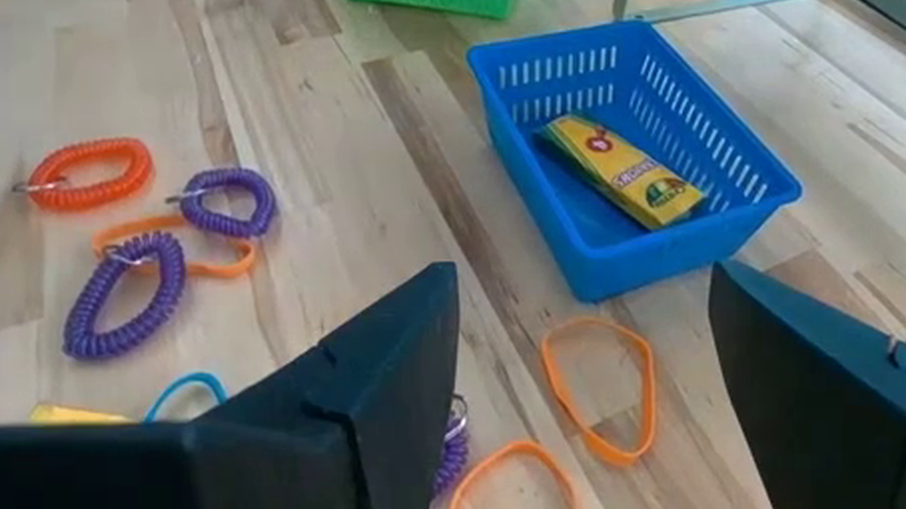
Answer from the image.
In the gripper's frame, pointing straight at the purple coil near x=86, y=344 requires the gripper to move down.
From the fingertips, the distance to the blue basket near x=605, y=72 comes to 296mm.
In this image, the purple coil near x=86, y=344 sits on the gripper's left.
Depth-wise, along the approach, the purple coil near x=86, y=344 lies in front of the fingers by 127mm.
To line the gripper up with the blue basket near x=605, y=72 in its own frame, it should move 30mm to the right and 26mm down.
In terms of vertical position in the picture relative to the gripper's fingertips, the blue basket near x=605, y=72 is further up.
